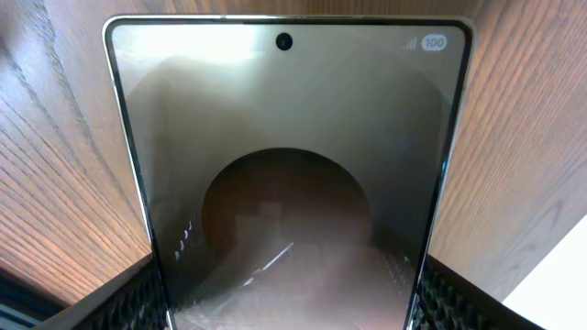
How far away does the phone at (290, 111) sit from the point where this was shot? 0.072 m from the camera.
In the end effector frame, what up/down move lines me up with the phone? Approximately 0.052 m up.
